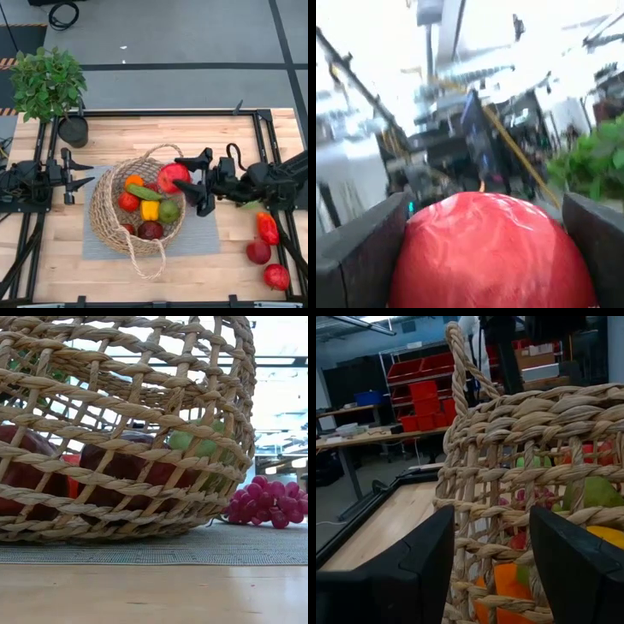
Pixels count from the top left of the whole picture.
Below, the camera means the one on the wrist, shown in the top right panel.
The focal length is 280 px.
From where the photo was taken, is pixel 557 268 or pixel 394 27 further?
pixel 394 27

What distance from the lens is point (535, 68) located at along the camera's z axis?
4.699 m

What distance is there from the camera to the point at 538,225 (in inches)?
3.59

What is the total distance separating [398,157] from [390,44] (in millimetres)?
1673

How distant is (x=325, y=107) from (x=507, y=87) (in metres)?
2.893

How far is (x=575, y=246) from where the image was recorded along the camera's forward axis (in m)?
0.093

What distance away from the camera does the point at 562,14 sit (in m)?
4.300

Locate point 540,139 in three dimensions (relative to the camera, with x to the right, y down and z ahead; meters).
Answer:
(1.131, -0.226, 4.482)

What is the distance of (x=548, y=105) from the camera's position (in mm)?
4598

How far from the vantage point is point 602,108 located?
451.4cm

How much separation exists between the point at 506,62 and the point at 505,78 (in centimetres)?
26.9

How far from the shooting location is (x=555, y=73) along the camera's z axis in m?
4.664

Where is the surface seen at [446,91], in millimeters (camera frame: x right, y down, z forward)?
(-405, -1069, 4715)

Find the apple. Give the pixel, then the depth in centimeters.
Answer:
(485, 252), 8.1 centimeters

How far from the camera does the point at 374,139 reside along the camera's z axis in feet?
13.687

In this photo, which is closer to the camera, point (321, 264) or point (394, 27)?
point (321, 264)

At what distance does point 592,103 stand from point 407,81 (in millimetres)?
3056

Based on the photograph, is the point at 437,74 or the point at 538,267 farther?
the point at 437,74
